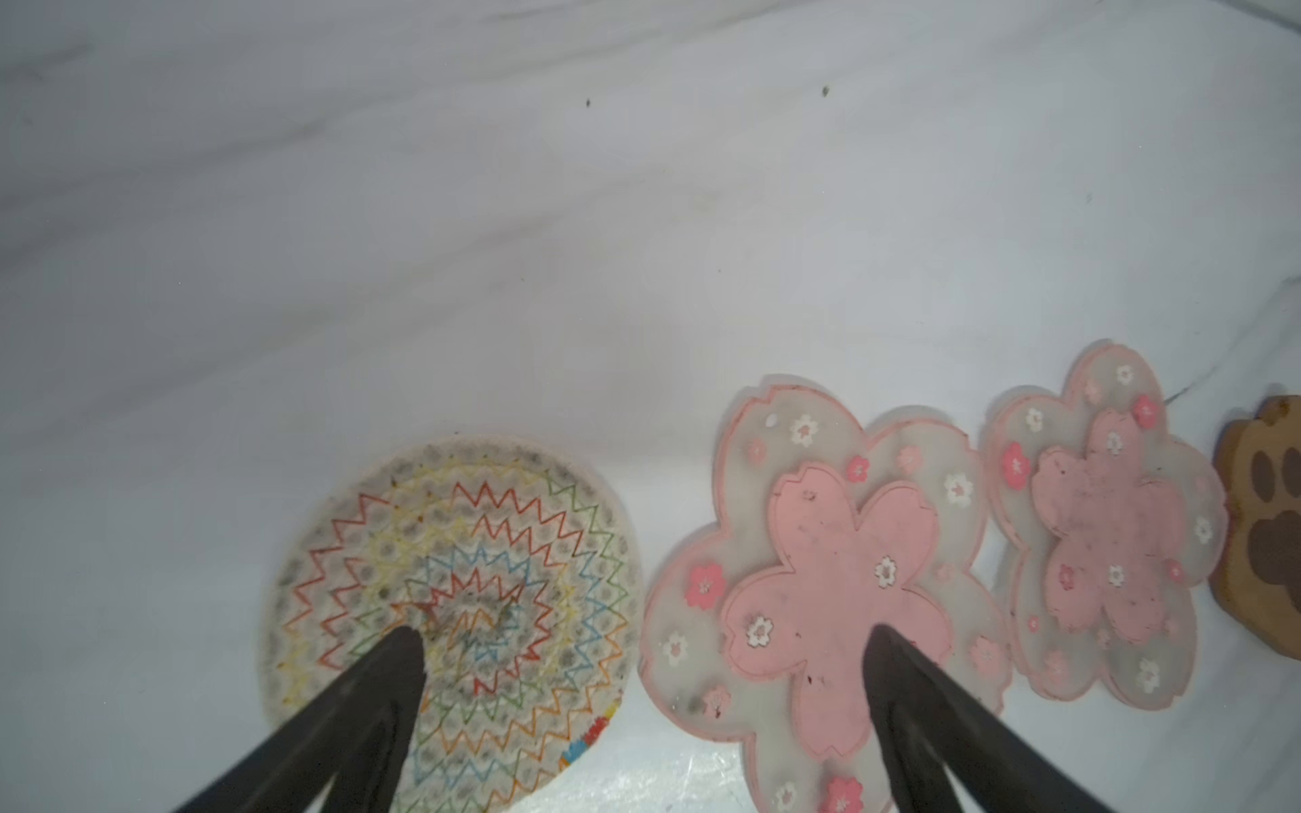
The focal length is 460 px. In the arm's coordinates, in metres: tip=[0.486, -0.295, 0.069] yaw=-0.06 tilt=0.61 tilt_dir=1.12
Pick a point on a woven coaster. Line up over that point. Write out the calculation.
Woven coaster: pixel (481, 546)
Going straight down, the gripper lands at: (594, 580)
Error right in the picture ~ -0.036 m
Error up in the picture ~ 0.012 m
Picture right, in the arm's axes = (cos(yaw), sin(yaw)) = (cos(-0.06), sin(-0.06)) = (0.998, -0.060)
Picture up, in the arm's axes = (-sin(yaw), cos(yaw)) = (0.060, 0.998)
Move = error right * picture right + error up * picture up = -0.036 * (0.998, -0.060) + 0.012 * (0.060, 0.998) = (-0.035, 0.014) m
Target = tip + move = (0.486, -0.295) + (-0.035, 0.014) = (0.451, -0.281) m
Length of the move = sqrt((-0.035)**2 + 0.014**2) = 0.038 m
Lined up to begin with (within 0.02 m)? 0.038 >= 0.02, so no
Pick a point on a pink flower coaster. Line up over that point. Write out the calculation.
Pink flower coaster: pixel (842, 546)
Going straight down, the gripper lands at: (594, 580)
Error right in the picture ~ 0.094 m
Error up in the picture ~ 0.005 m
Picture right, in the arm's axes = (cos(yaw), sin(yaw)) = (cos(-0.06), sin(-0.06)) = (0.998, -0.060)
Picture up, in the arm's axes = (-sin(yaw), cos(yaw)) = (0.060, 0.998)
Move = error right * picture right + error up * picture up = 0.094 * (0.998, -0.060) + 0.005 * (0.060, 0.998) = (0.094, -0.001) m
Target = tip + move = (0.486, -0.295) + (0.094, -0.001) = (0.580, -0.296) m
Length of the move = sqrt(0.094**2 + (-0.001)**2) = 0.094 m
Lined up to begin with (within 0.02 m)? 0.094 >= 0.02, so no
